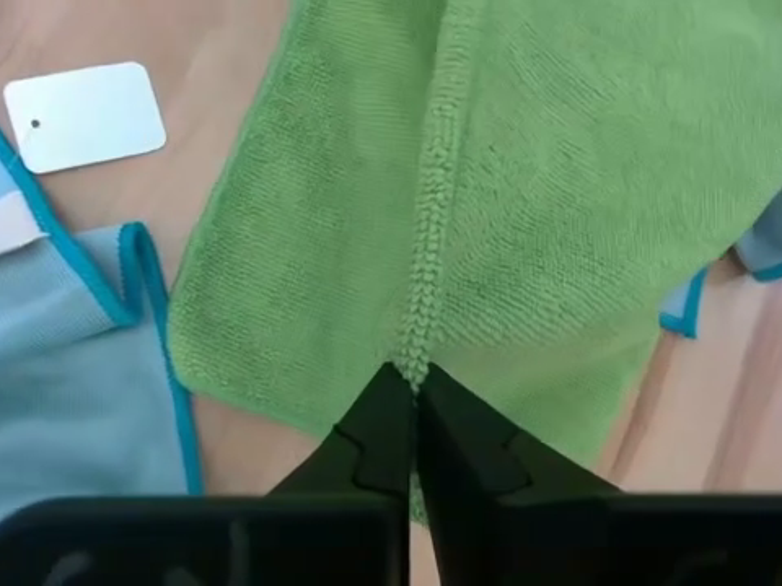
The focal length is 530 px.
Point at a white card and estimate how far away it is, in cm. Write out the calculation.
Location: (85, 111)
Edges: (13, 130), (155, 101)
Size in pixels = sqrt((155 - 13)**2 + (130 - 101)**2) = 145 px
Actual size ~ 5.0 cm
Distance from the camera = focal length * actual size / size in pixels = 530 * 5.0 / 145 = 18.3 cm
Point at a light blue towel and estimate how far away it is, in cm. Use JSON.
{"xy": [12, 401], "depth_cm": 17.1}
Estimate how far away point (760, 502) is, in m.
0.035
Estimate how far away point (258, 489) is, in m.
0.196
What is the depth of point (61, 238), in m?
0.172
